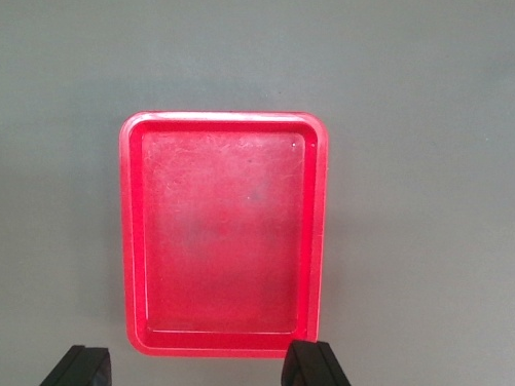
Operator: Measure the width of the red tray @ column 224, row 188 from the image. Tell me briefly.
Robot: I'd say 26.1 cm.
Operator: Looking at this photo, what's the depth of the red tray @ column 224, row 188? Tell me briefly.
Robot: About 53.9 cm from the camera.
